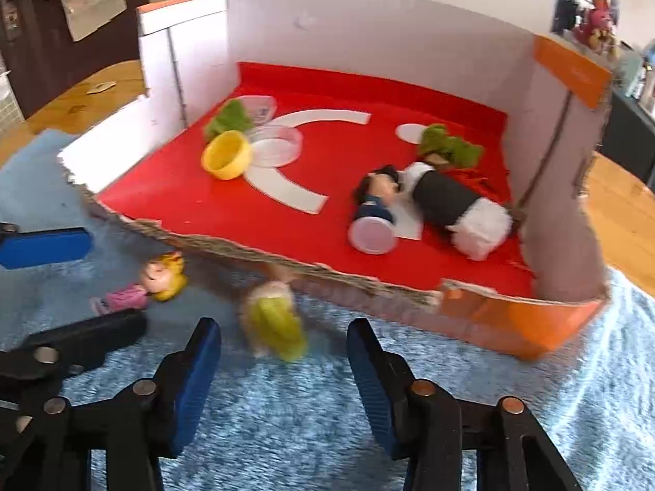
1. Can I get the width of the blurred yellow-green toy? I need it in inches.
0.8 inches
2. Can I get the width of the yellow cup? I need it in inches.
1.2 inches
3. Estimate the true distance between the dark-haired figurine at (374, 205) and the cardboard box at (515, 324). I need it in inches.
3.2 inches
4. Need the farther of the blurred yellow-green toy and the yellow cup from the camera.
the yellow cup
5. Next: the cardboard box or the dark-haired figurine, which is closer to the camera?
the cardboard box
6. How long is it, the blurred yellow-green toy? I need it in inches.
1.2 inches
